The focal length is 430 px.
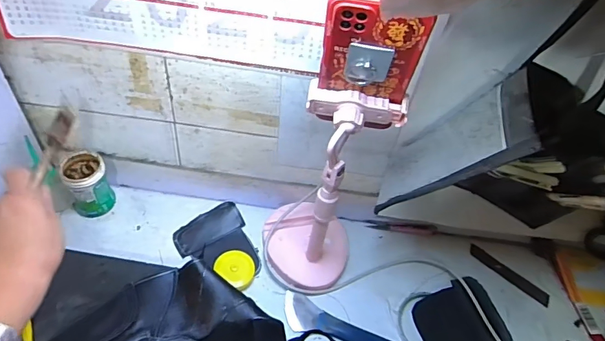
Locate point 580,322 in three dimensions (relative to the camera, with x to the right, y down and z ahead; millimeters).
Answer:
(346, 189, 544)

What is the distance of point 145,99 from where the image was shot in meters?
0.519

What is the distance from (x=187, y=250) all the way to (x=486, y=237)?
409 millimetres

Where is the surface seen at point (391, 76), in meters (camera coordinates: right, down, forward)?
(0.073, -0.078, 0.355)

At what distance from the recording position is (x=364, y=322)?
1.704 ft

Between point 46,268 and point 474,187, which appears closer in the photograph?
point 46,268

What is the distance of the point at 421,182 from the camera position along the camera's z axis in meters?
0.425

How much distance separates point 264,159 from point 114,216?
22.2 cm

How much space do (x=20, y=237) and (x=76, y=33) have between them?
0.222m

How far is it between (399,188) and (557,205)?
0.601 feet

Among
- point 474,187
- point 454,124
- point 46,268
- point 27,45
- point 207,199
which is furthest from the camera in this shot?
point 207,199

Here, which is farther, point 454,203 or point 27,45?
point 454,203

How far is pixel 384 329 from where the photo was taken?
51.6cm

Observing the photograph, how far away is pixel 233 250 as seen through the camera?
1.806 ft

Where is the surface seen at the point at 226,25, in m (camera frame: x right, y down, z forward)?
(-0.076, -0.145, 0.430)

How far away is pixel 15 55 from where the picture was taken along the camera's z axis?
487mm

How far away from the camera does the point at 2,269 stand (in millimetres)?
355

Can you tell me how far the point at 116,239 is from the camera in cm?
56.3

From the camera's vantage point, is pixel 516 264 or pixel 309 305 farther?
pixel 516 264

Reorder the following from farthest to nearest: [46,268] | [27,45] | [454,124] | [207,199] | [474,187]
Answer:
[207,199] → [474,187] → [27,45] → [454,124] → [46,268]

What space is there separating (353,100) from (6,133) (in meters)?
0.427

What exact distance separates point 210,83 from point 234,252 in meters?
0.213

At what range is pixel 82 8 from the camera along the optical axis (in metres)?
0.434
